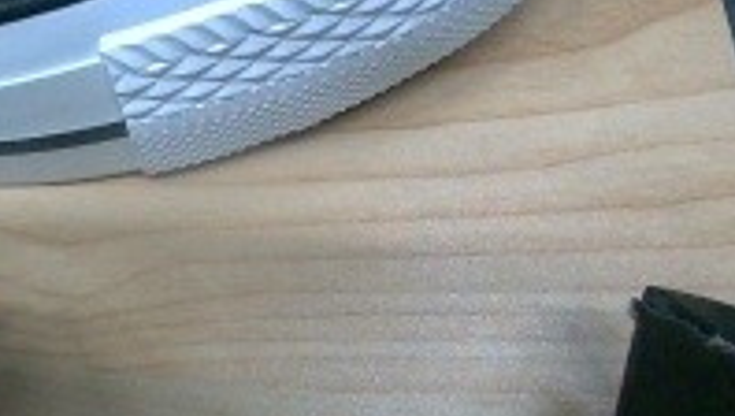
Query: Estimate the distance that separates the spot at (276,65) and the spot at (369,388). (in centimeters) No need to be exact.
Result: That's roughly 4 centimeters.
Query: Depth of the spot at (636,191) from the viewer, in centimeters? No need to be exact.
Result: I'd estimate 13 centimeters.
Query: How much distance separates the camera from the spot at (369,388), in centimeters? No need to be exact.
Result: I'd estimate 10 centimeters.
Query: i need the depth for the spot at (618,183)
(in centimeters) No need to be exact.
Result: About 13 centimeters from the camera.
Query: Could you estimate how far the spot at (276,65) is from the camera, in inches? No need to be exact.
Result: The depth is 4 inches.
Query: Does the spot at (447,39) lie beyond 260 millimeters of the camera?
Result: No.
